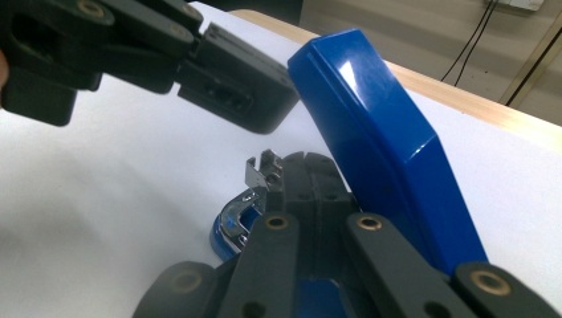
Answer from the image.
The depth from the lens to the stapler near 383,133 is 8.3 cm.
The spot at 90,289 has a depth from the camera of 12.1 cm.
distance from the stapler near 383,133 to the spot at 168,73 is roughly 6.6 cm
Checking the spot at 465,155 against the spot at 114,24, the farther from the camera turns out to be the spot at 465,155.
